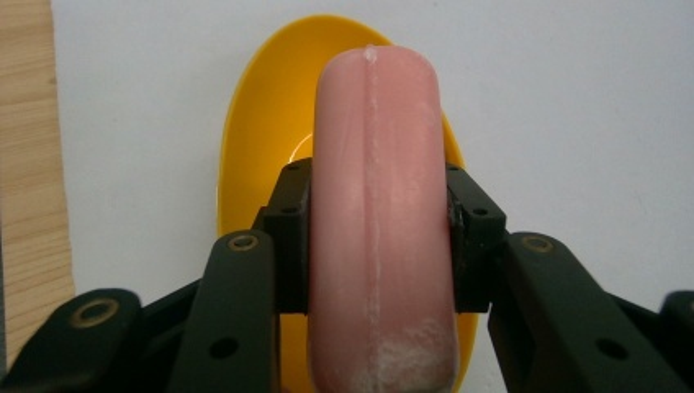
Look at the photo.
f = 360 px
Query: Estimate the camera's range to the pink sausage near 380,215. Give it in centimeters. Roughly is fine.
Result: Roughly 6cm.
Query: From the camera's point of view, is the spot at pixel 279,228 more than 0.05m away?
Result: Yes.
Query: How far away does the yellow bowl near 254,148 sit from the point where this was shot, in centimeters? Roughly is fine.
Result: Roughly 12cm.
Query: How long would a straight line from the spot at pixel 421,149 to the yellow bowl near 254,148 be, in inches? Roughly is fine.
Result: Roughly 3in.
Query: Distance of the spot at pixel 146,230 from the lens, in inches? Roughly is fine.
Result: Roughly 6in.
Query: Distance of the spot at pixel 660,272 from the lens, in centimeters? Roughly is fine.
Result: Roughly 16cm.
